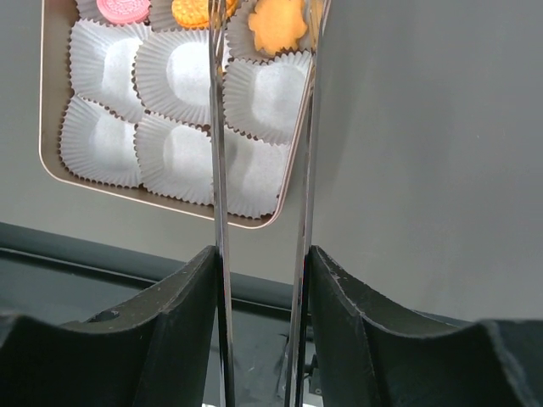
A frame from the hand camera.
Camera distance of the point at [243, 167] in cm? Answer in a sentence.
Answer:
From the lens, the point at [243, 167] is about 27.8 cm away.
For the log: distance between the point at [136, 50] and the point at [37, 41] in cm? Answer in a sentence.
Answer:
The point at [136, 50] and the point at [37, 41] sit about 9.7 cm from each other.
depth from camera for the point at [37, 41]
Give it in cm. Answer in a sentence.
Answer:
The depth at the point at [37, 41] is 28.1 cm.
From the camera, how far is the point at [155, 110] in cm? Answer in a sentence.
Answer:
Along the camera's viewing axis, the point at [155, 110] is 25.4 cm out.
How far is it from the point at [244, 131] over to the point at [506, 252] in cm? Answer in a sentence.
Answer:
Measured point to point, the point at [244, 131] and the point at [506, 252] are 23.9 cm apart.
What's the distance from my viewpoint to the point at [136, 50] in cm? Answer in a sentence.
Answer:
The point at [136, 50] appears at a camera distance of 26.0 cm.
